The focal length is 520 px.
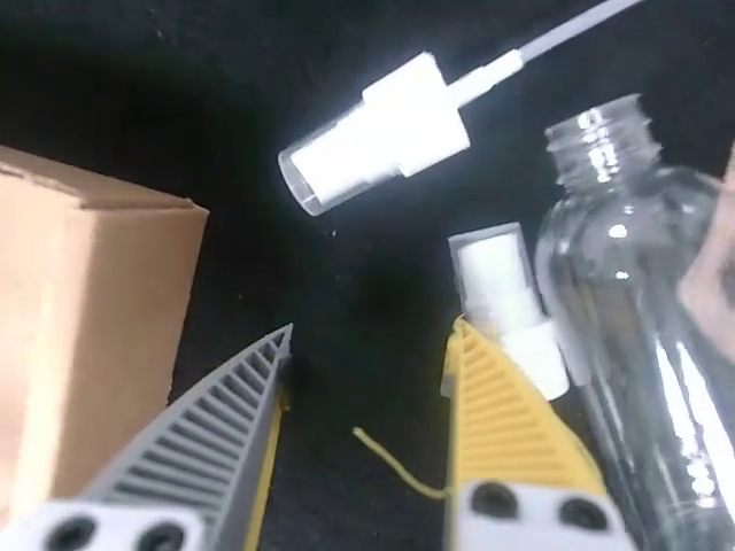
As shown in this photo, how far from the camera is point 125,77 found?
161mm

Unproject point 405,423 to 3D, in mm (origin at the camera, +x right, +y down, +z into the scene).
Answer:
(15, 46, 155)

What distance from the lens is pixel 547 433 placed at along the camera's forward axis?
9.4 centimetres

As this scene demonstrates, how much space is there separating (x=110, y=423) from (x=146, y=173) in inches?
2.96

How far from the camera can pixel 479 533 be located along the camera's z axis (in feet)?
0.239

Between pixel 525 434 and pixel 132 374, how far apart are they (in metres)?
0.096

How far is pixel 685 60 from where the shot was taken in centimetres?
13.8

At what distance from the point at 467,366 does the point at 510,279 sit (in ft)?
0.105

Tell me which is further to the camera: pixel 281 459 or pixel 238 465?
pixel 281 459

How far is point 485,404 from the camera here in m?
0.104

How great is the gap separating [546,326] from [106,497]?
0.107m

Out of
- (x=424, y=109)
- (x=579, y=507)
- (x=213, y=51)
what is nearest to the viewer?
(x=579, y=507)

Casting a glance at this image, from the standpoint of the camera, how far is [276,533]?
163mm

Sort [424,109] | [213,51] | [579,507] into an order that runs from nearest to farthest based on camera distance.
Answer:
[579,507] → [424,109] → [213,51]

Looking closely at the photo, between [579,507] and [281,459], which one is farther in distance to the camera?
[281,459]

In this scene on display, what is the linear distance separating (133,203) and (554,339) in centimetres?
11.0

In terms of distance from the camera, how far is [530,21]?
143mm

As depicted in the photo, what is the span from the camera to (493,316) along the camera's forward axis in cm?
13.8

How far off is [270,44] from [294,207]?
0.158 ft

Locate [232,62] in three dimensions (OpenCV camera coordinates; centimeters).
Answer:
(-3.6, -6.1, 15.6)

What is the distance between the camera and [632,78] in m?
0.140

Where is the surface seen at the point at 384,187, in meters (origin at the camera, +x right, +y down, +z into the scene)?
(0.009, -0.023, 0.151)
